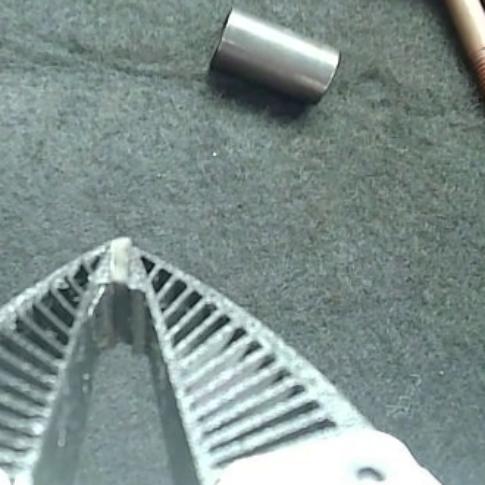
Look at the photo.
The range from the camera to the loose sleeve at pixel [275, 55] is 7 inches.
